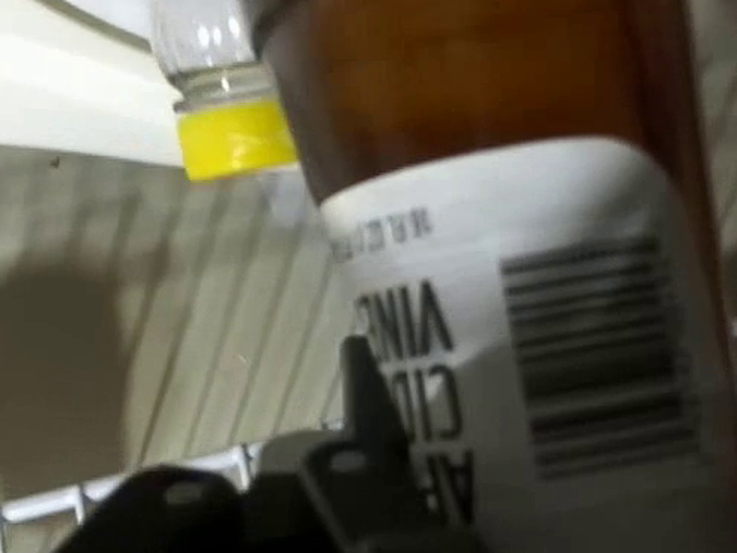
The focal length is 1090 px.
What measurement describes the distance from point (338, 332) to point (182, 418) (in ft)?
0.36

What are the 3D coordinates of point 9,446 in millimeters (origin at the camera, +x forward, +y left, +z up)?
(664, 221, -105)

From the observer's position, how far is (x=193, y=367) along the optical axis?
67.8 cm

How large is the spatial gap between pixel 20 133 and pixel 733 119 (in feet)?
1.62

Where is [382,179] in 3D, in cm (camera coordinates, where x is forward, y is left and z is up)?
(13.4, -0.2, 1.2)

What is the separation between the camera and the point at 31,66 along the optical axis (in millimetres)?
419

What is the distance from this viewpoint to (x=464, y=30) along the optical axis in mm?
127

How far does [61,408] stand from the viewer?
672mm

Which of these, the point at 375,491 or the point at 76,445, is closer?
the point at 375,491

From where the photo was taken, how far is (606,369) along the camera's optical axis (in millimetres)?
129

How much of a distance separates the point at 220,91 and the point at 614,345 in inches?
6.06

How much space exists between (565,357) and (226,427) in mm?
553

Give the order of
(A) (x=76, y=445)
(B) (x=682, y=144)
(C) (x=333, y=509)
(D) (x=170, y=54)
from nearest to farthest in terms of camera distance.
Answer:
1. (C) (x=333, y=509)
2. (B) (x=682, y=144)
3. (D) (x=170, y=54)
4. (A) (x=76, y=445)

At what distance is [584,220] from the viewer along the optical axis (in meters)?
0.13

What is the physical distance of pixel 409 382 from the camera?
134 mm

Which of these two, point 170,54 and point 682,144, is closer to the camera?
point 682,144

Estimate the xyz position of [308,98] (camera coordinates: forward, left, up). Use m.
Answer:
(0.139, 0.008, 0.023)

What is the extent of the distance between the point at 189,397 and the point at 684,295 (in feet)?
1.85

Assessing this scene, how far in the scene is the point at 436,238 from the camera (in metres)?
0.13

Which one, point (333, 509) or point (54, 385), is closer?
point (333, 509)

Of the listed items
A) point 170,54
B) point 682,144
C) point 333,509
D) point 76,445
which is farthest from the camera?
point 76,445

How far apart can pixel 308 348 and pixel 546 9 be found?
562mm

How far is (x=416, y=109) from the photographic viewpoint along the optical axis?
0.426 ft
